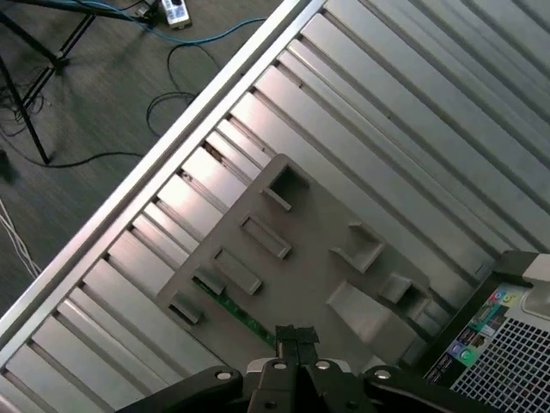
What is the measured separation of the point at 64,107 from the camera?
1185 mm

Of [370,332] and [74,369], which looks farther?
[74,369]

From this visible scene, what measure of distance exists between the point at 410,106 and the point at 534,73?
0.488 feet

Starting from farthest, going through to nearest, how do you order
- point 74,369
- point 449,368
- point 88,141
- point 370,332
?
1. point 88,141
2. point 74,369
3. point 449,368
4. point 370,332

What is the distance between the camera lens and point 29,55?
116.5 centimetres

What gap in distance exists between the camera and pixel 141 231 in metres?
0.36

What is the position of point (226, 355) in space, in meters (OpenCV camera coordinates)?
(-0.049, 0.151, 0.356)

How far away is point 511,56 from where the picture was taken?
0.38m

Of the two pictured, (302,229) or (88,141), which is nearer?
(302,229)

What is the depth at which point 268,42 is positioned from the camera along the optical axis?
1.225 feet

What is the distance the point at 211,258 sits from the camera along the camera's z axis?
1.134ft

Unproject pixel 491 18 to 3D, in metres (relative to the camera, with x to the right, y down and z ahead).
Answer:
(0.245, -0.218, 0.380)

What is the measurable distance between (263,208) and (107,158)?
1020 millimetres

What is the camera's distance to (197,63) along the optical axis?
1210mm

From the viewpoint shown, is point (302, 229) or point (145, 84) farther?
point (145, 84)

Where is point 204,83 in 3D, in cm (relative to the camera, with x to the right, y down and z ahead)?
(-24.5, -45.8, 121.1)

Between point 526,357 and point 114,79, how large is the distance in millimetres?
1331

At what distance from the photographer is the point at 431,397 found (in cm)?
9.7

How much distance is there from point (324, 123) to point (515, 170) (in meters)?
0.22

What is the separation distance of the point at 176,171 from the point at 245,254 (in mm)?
116

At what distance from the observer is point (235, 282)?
348mm

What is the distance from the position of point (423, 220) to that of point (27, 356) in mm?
447

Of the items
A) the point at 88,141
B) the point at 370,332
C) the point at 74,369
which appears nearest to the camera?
the point at 370,332
